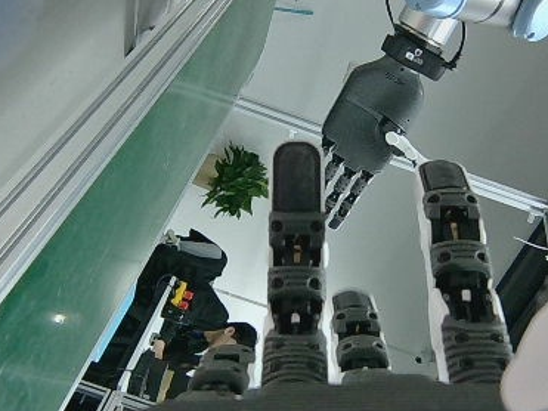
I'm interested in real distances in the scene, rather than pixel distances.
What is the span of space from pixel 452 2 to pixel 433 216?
51.9 centimetres

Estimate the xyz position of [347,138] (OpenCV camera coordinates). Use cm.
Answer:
(7.2, -6.5, 66.3)

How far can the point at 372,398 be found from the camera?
0.092 metres

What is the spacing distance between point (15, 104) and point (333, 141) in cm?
37.4

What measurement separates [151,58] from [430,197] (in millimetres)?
588

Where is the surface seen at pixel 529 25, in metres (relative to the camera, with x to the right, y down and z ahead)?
(0.281, -0.197, 0.737)

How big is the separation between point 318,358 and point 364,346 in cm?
3.6

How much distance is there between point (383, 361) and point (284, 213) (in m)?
0.060

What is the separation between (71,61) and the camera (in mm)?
921

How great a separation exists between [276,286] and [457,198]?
60 mm

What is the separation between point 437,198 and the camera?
0.205 metres

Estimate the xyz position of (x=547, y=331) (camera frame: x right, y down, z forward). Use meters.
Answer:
(0.031, 0.014, 0.076)

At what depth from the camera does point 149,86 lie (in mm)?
720

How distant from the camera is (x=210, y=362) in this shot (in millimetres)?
185

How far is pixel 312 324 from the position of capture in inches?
7.71

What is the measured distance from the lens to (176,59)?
2.535ft

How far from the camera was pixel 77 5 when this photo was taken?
34.47 inches

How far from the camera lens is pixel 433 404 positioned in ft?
0.296
